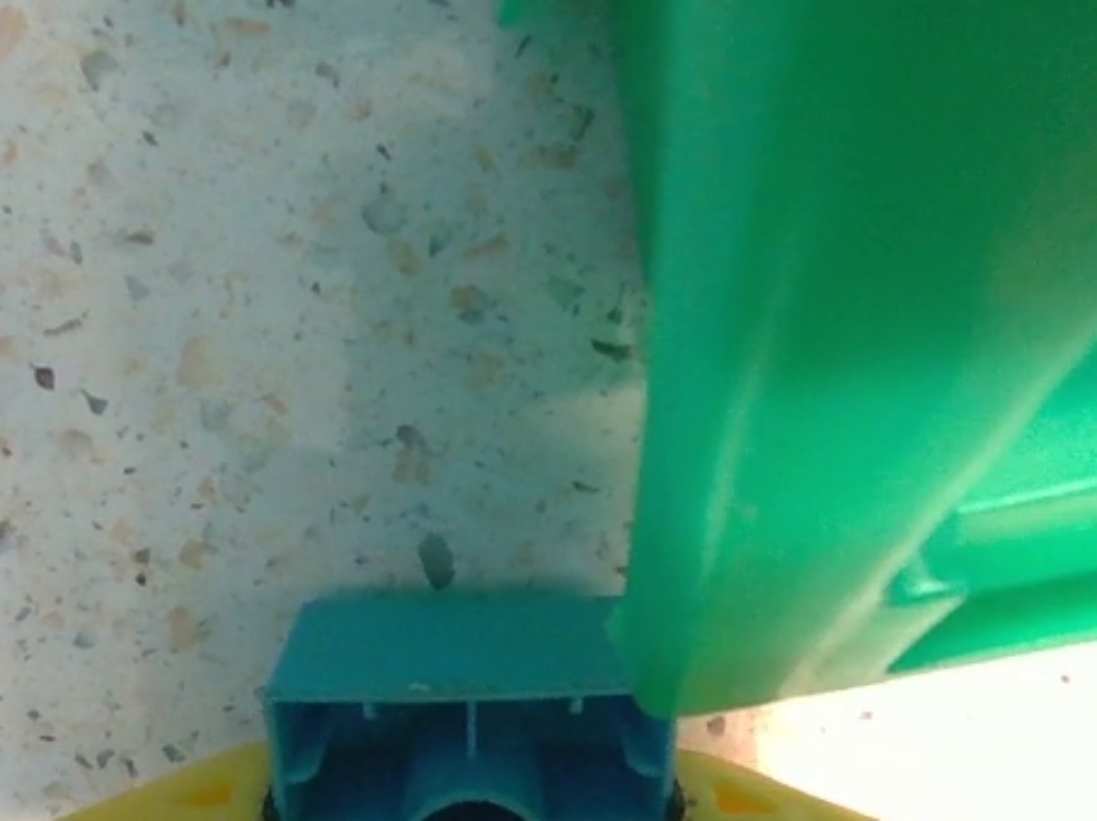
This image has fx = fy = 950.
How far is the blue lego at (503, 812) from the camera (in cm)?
7.3
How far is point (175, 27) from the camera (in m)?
0.082
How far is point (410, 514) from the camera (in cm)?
9.2
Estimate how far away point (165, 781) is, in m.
0.080
